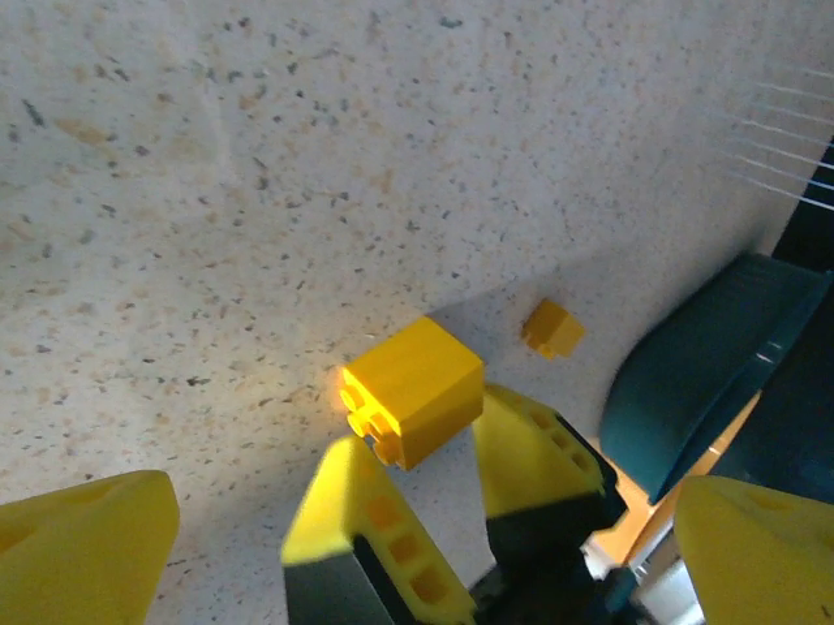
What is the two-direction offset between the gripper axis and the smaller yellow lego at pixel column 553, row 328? Move the gripper 61 mm right and 45 mm down.
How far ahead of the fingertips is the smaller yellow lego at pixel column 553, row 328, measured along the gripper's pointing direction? About 146 mm, forward only.
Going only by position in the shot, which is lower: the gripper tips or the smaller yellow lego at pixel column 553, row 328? The gripper tips are lower in the shot.
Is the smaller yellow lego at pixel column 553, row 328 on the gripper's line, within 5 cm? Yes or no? No
